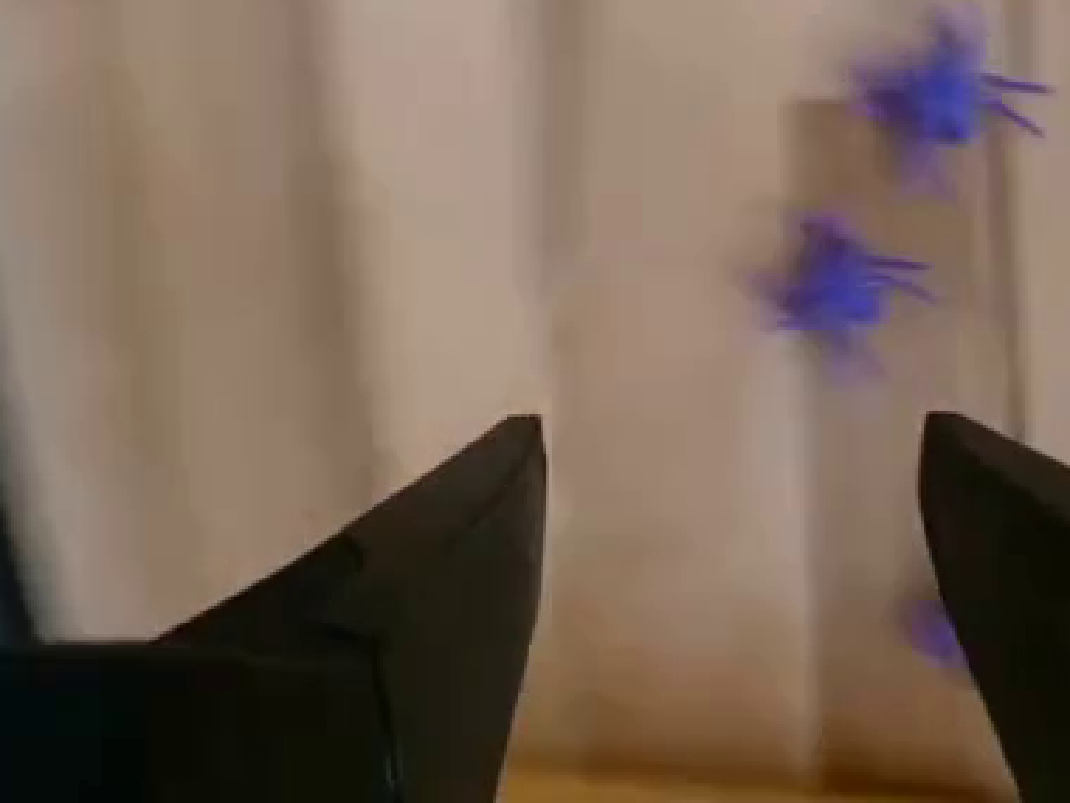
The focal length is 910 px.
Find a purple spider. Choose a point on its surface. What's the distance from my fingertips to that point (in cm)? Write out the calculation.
Where the fingertips would meet: at (747, 450), depth ≈ 10.9 cm
Purple spider: at (840, 283), depth ≈ 17.3 cm
Forward = object depth - fingertip depth = 17.3 - 10.9 = 6.4 cm
Right of the fingertips ≈ 2.4 cm
Down from the fingertips ≈ -2.1 cm
Total distance = √(forward² + right² + down²) = √(6.4² + 2.4² + (-2.1)²) = 7.2 cm
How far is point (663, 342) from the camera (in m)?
0.18
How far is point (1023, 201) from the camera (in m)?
0.16
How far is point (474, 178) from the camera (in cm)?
18.1
